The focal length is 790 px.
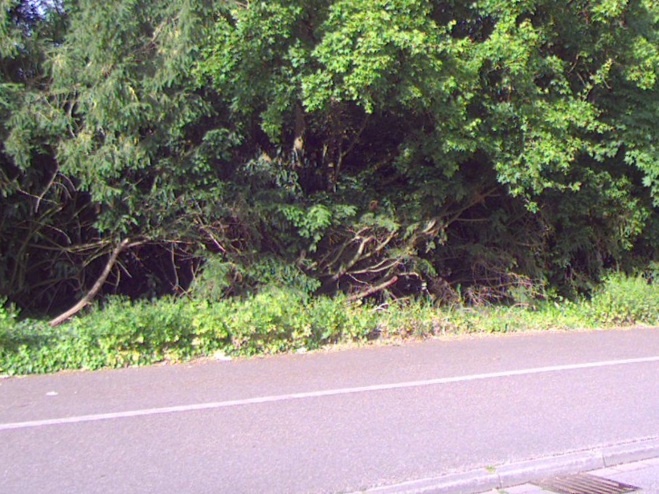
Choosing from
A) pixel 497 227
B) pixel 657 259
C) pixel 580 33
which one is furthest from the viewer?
pixel 657 259

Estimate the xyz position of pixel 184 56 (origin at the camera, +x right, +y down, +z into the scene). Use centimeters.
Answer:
(-191, -241, 1023)

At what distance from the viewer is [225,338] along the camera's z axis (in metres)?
9.10

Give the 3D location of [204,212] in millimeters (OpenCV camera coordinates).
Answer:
(-1838, -494, 11551)

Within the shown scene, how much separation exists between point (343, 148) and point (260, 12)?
666cm

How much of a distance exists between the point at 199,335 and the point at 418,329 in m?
3.04

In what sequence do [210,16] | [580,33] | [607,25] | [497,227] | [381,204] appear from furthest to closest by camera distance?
1. [497,227]
2. [607,25]
3. [381,204]
4. [580,33]
5. [210,16]

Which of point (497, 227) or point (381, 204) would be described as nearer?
point (381, 204)

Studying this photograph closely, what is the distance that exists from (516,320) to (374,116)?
4.39 m

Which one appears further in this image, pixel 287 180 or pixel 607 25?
pixel 607 25

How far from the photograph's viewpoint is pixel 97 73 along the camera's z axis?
8152 millimetres

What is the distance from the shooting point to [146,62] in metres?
8.50

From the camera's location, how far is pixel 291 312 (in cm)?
948

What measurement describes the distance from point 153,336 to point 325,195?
11.6 ft

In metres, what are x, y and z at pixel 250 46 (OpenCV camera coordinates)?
(-1.01, -2.44, 9.87)

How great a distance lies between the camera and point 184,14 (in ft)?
26.7

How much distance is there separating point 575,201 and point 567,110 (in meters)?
3.31

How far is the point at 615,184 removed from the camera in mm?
13806

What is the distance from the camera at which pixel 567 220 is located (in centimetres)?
1438

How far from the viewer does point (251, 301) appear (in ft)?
30.2

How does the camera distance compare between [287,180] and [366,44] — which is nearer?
[366,44]

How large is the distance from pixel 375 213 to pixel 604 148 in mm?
4937

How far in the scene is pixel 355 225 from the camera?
37.6 feet
